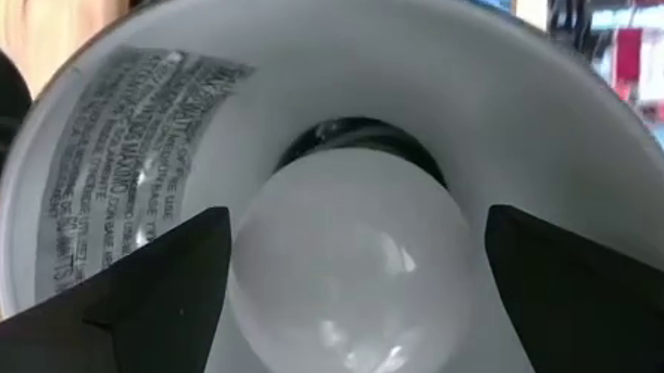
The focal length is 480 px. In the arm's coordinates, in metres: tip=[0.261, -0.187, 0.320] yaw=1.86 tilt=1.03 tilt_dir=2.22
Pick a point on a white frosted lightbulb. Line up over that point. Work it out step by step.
White frosted lightbulb: at (352, 261)
Going straight down, the gripper lands at: (364, 224)
Error right in the picture: about -0.007 m
Error up in the picture: about -0.006 m
Picture right, in the arm's axes = (cos(yaw), sin(yaw)) = (cos(1.86), sin(1.86)) = (-0.285, 0.958)
Picture up, in the arm's axes = (-sin(yaw), cos(yaw)) = (-0.958, -0.285)
Move = error right * picture right + error up * picture up = -0.007 * (-0.285, 0.958) + (-0.006) * (-0.958, -0.285) = (0.008, -0.005) m
New position = tip + move = (0.261, -0.187) + (0.008, -0.005) = (0.269, -0.192) m
Distance to move = sqrt(0.008^2 + (-0.005)^2) = 0.009 m
Lined up before moving (within 0.02 m)? 0.009 < 0.02, so yes
